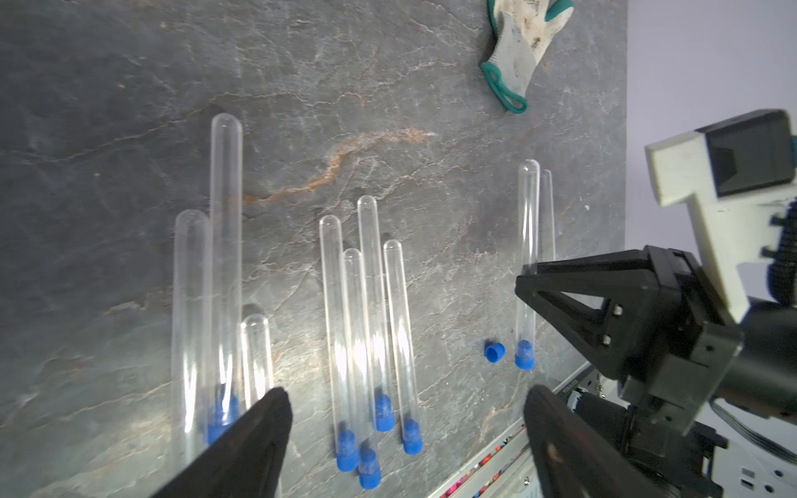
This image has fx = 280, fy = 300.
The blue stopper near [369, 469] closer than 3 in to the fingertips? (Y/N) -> N
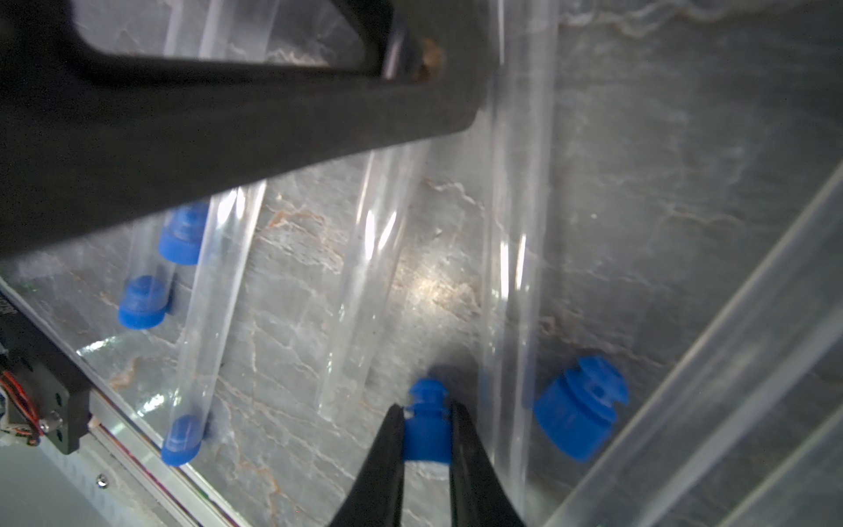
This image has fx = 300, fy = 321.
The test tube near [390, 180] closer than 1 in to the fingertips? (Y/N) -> N
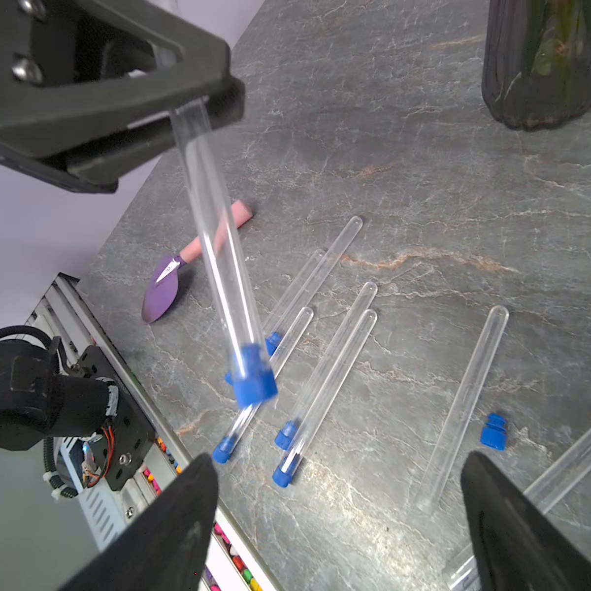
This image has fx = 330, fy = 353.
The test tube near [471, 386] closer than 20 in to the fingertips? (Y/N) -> Y
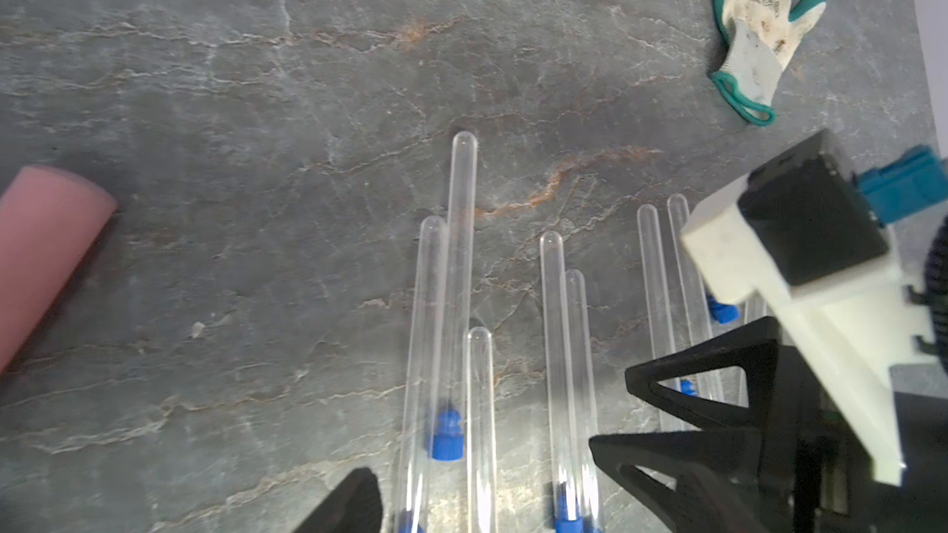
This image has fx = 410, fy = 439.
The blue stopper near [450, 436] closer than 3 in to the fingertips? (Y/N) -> N
